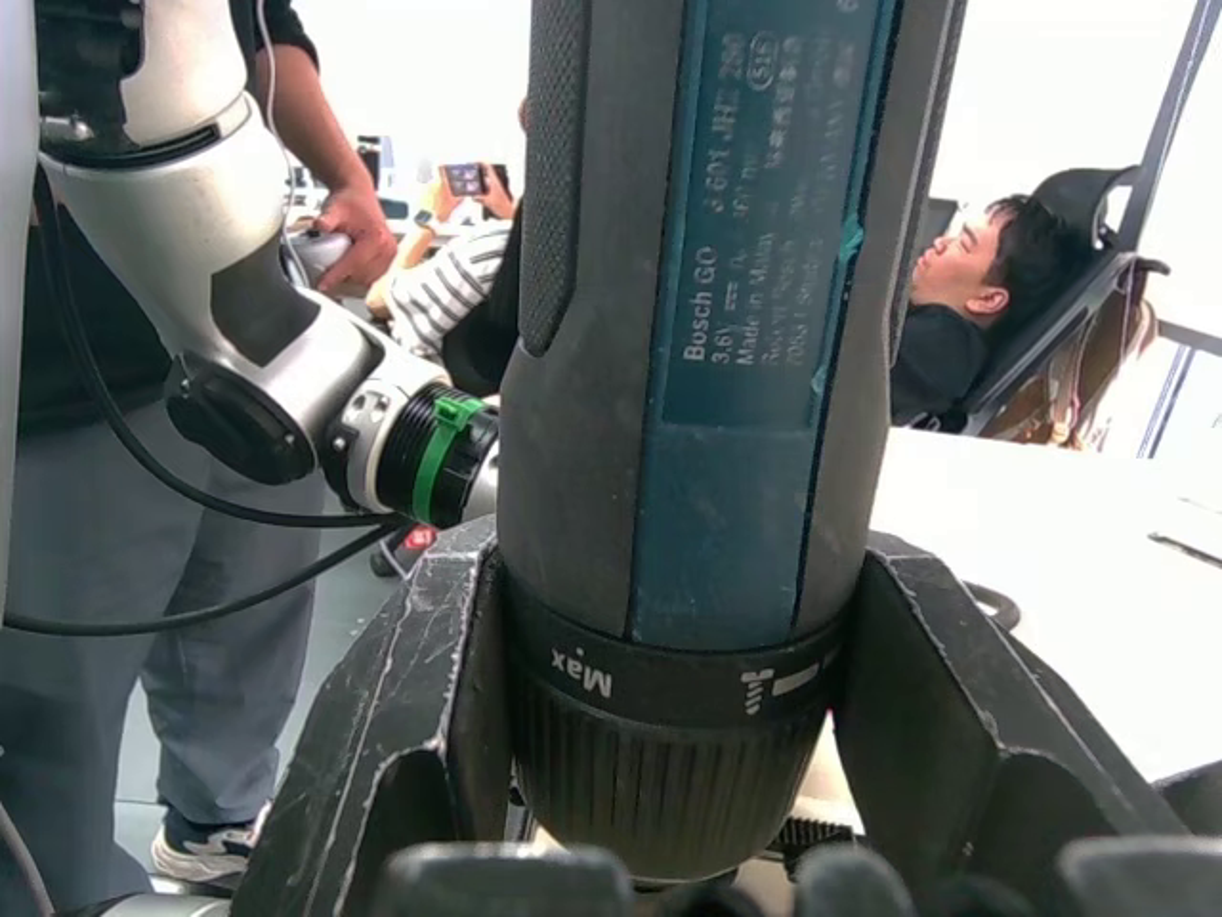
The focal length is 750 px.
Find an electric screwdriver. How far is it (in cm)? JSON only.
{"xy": [694, 421], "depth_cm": 6.3}
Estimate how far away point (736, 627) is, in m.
0.069
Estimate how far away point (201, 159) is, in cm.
24.4
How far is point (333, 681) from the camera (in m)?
0.064
